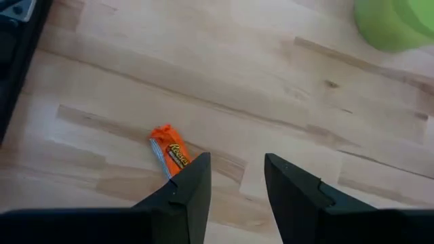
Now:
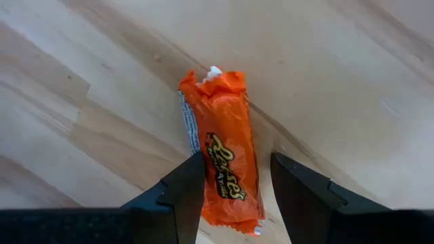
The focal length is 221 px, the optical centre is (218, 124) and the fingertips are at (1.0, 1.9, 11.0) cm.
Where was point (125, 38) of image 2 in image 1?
[119, 131]
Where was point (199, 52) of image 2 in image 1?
[149, 126]
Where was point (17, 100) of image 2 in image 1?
[64, 180]
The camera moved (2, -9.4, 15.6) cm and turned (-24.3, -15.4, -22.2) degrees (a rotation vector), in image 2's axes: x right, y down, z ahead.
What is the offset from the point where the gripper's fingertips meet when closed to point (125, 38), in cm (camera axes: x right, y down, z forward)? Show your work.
Same point in image 1: (119, 131)
Lens distortion: small
Corrected for the turn = (119, 131) rotated by (24.3, 15.4, 22.2) degrees = (200, 9)
Disparity in x = 200 − 125 = 75 px
Pixels from centre = 200 − 218 = -18 px
Depth = (focal length × move right − pixels from centre × move ahead) / disparity = (221 × 2 − (-18) × 15.6) / 75 = (442 − (-280.8)) / 75 = 722.8 / 75 = 9.6 cm
Right of the camera = (x − centre x) × depth / focal length = (125 − 218) × 9.6 / 221 = -4.0 cm
Down from the camera = (y − centre y) × depth / focal length = (38 − 124) × 9.6 / 221 = -3.7 cm
Offset = (right, down, depth) − fingertips = (-4.0, -3.7, 9.6) − (1.0, 1.9, 11.0) = (-5.0, -5.6, -1.4) cm
Between the fingers? no
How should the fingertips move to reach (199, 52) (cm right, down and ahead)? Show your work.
Same point in image 1: (149, 126)
Lens distortion: small
Corrected for the turn = (149, 126) rotated by (24.3, 15.4, 22.2) degrees = (230, 13)
Disparity in y = 13 − 52 = -39 px
Pixels from centre = 13 − 124 = -111 px
Depth = (focal length × move down − pixels from centre × move ahead) / disparity = (221 × (-9.4) − (-111) × 15.6) / (-39) = (-2077.4 − (-1731.6)) / (-39) = -345.8 / (-39) = 8.9 cm
Right of the camera = (x − centre x) × depth / focal length = (199 − 218) × 8.9 / 221 = -0.8 cm
Down from the camera = (y − centre y) × depth / focal length = (52 − 124) × 8.9 / 221 = -2.9 cm
Offset = (right, down, depth) − fingertips = (-0.8, -2.9, 8.9) − (1.0, 1.9, 11.0) = (-1.8, -4.8, -2.1) cm
Between the fingers? no
